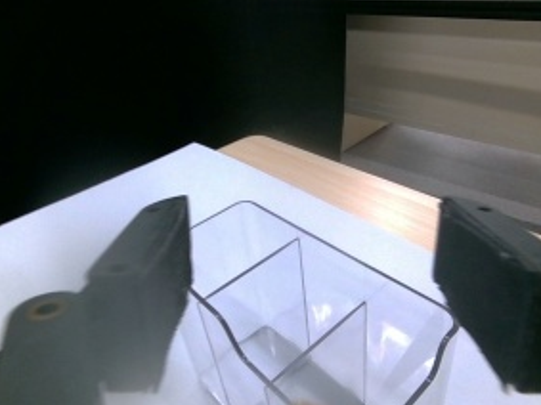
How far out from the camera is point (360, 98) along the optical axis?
1571 millimetres

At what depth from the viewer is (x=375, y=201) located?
425mm

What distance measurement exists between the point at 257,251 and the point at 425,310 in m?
0.106

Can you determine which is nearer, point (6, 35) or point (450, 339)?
point (450, 339)

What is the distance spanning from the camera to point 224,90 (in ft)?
3.278

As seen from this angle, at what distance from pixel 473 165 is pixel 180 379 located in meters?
1.669

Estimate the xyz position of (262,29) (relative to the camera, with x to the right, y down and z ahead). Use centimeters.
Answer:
(-1.8, -42.4, 101.1)

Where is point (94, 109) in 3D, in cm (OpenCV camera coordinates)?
(-34.5, -18.3, 81.6)

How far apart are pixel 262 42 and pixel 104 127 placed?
439 millimetres

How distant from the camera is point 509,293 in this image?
0.232 feet

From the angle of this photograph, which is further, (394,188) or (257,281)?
(394,188)

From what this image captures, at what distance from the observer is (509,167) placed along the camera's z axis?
1602 mm

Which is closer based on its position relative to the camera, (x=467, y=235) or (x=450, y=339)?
(x=467, y=235)

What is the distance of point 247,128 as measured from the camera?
1.085 meters

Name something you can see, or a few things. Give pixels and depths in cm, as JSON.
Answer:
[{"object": "box", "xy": [302, 321], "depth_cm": 23.3}]

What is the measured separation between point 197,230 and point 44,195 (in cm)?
72.0

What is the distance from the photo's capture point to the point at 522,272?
67 millimetres

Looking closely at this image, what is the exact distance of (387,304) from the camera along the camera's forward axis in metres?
0.172
